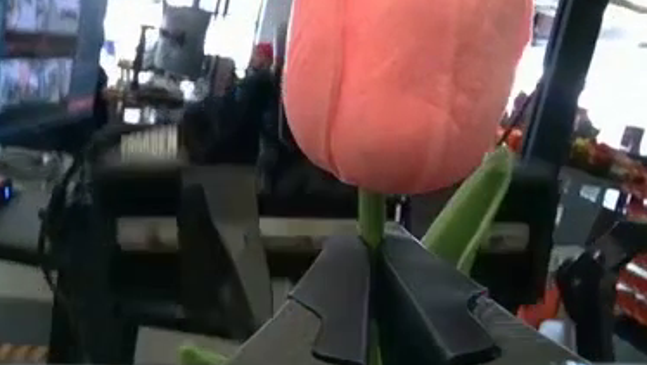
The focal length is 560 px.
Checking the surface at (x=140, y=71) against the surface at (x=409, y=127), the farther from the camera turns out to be the surface at (x=140, y=71).
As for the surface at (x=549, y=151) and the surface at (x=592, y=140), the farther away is the surface at (x=592, y=140).
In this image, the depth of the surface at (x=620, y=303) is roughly 3.81 m.
